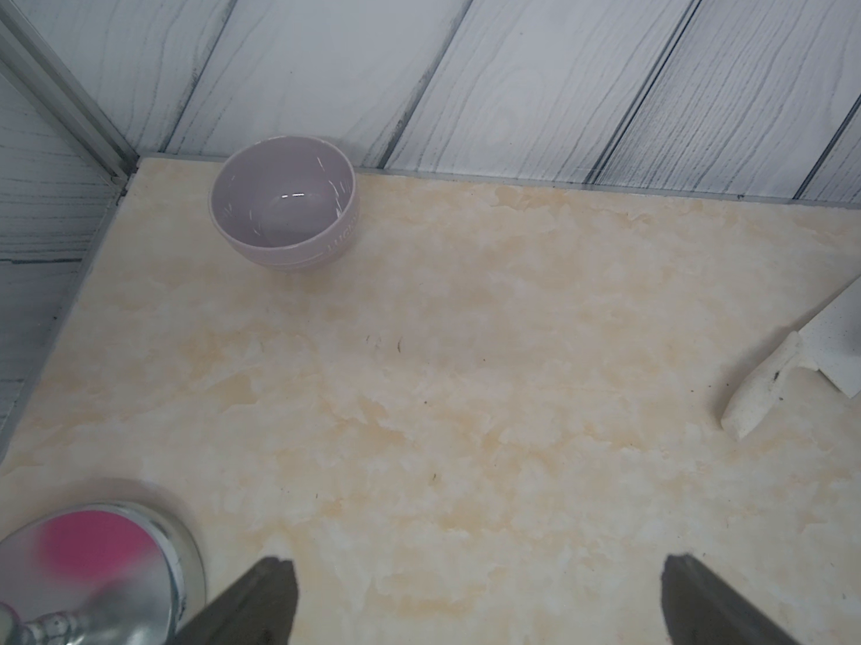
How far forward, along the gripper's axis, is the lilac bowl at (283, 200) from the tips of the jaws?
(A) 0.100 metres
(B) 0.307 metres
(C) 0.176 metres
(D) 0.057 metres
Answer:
B
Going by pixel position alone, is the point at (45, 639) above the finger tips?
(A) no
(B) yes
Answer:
A
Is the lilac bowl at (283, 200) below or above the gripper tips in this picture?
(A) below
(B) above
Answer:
B
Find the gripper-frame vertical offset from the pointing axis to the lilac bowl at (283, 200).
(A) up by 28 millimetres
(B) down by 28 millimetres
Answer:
A
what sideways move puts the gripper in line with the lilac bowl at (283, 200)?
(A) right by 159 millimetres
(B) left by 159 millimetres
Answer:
B
